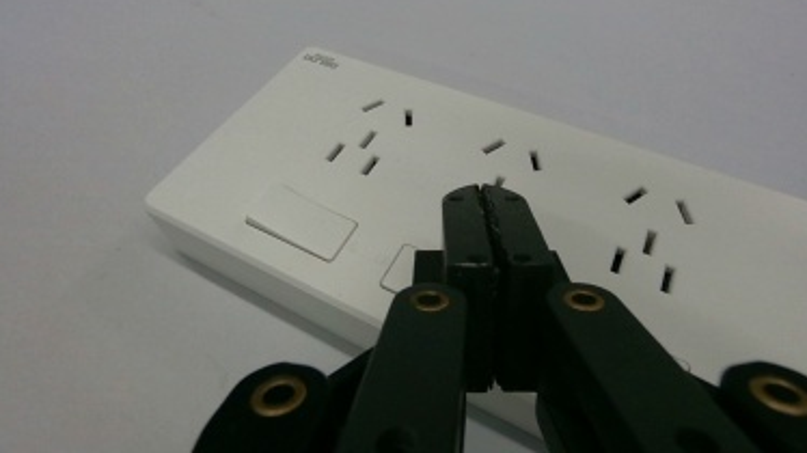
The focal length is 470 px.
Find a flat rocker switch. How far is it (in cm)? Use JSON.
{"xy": [301, 223], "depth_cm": 12.9}
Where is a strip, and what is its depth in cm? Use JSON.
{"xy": [307, 152], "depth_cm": 14.6}
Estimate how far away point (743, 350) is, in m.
0.11
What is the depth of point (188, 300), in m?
0.14
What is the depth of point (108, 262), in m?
0.15
